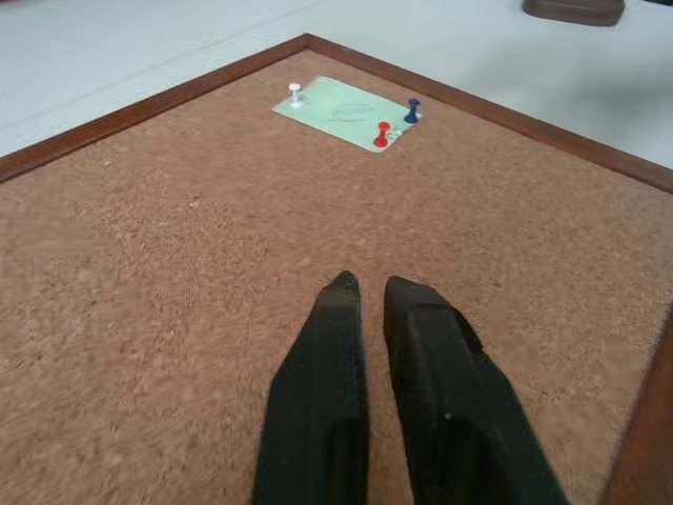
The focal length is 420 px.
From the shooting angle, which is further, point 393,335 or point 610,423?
point 610,423

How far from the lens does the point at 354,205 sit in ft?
0.62

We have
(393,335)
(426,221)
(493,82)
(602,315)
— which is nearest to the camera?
(393,335)

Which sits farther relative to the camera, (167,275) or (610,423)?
(167,275)

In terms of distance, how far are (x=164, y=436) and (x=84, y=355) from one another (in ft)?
0.14

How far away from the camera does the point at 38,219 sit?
179mm

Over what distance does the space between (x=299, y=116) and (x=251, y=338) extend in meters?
0.15

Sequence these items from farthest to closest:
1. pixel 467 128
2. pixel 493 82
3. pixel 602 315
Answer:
pixel 493 82, pixel 467 128, pixel 602 315

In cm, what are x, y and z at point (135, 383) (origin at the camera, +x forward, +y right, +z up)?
(13.1, -6.4, -4.1)

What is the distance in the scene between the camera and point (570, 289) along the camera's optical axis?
0.16 m

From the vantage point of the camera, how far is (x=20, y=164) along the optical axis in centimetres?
20.2

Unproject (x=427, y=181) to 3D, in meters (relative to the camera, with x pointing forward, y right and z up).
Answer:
(0.204, 0.044, 0.037)

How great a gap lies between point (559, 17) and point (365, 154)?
0.32m

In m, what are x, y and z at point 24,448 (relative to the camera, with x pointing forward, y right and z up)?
(0.117, -0.089, -0.055)

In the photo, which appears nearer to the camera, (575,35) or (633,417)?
(633,417)

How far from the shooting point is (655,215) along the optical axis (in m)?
0.19

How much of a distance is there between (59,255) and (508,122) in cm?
23.8

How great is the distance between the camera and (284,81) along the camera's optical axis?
0.887 ft

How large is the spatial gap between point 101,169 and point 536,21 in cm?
41.8

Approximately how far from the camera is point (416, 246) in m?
0.17

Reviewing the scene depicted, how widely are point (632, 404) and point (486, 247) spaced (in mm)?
74

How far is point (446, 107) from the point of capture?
0.833 ft

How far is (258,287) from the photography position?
0.16 m
